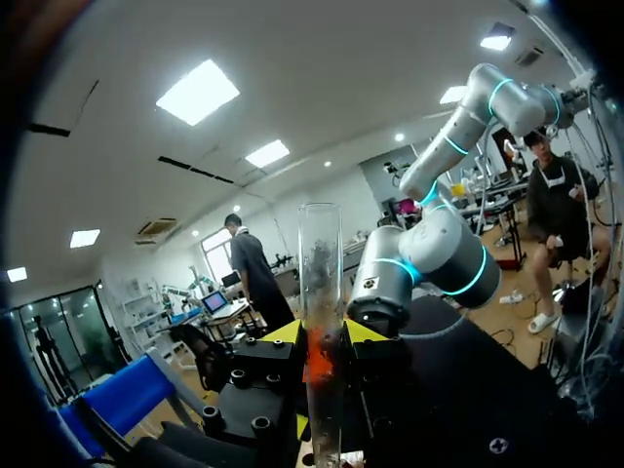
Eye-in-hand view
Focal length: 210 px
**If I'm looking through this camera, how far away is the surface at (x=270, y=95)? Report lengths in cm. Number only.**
168.5

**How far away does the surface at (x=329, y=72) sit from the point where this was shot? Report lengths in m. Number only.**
1.627

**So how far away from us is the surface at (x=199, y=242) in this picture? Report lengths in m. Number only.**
5.587

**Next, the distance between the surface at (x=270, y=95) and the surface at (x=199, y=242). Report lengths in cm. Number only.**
528.9

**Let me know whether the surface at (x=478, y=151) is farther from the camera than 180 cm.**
yes

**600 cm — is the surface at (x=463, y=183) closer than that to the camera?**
yes

